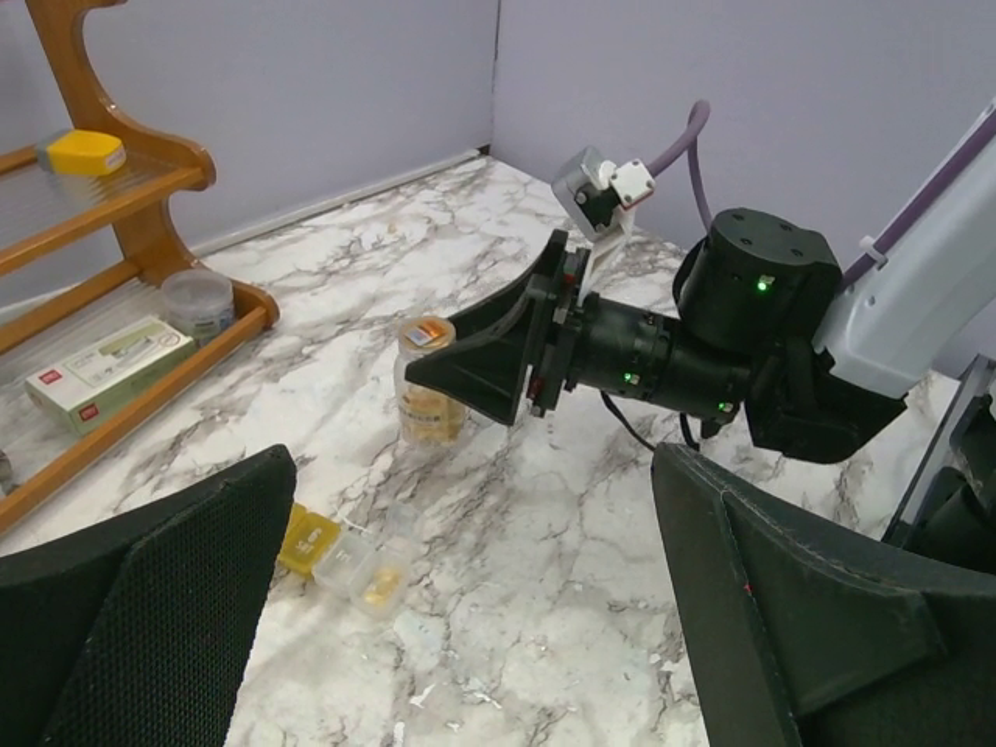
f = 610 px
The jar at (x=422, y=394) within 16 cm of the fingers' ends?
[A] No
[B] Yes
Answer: [A] No
